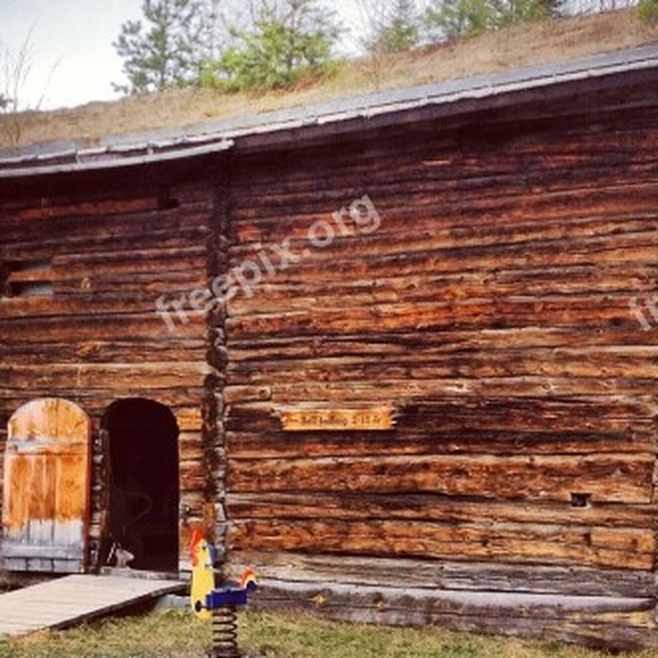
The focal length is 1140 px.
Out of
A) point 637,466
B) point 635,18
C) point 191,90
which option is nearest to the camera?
point 637,466

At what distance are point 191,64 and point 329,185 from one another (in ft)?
75.8

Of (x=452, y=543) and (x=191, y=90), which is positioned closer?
(x=452, y=543)

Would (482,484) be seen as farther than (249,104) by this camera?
No

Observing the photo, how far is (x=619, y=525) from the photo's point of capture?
11016 mm

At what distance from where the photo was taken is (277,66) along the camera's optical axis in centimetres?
1673

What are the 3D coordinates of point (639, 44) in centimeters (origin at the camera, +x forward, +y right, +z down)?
(1094, 297, -272)

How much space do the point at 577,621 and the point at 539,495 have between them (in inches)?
49.2

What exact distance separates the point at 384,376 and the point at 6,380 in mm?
5323

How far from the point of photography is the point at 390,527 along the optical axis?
478 inches

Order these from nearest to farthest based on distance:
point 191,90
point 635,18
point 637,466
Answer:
point 637,466
point 635,18
point 191,90

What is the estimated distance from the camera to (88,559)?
14104mm

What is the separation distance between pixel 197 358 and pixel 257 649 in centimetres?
392

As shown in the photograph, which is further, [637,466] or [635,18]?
[635,18]

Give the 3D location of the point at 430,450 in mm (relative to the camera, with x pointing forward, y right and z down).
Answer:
(12002, 1065, 1275)

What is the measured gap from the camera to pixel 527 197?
38.6 ft

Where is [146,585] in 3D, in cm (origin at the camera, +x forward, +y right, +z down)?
(1314, -211, 296)

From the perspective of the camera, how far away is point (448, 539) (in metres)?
11.8

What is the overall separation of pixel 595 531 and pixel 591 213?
314cm

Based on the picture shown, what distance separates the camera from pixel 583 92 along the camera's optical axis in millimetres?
11182

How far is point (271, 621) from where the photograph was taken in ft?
40.0

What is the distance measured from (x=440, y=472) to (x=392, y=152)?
3519 millimetres

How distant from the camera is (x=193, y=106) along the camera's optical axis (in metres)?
16.2
